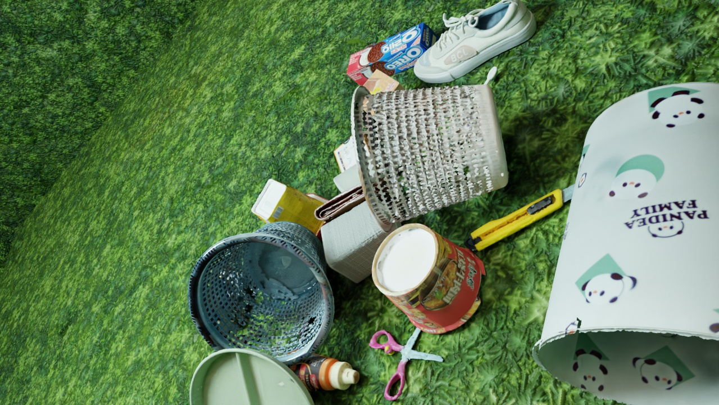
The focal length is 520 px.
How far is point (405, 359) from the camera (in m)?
0.742
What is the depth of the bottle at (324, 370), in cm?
81.7
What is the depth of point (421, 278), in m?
0.673
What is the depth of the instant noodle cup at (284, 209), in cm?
101.4
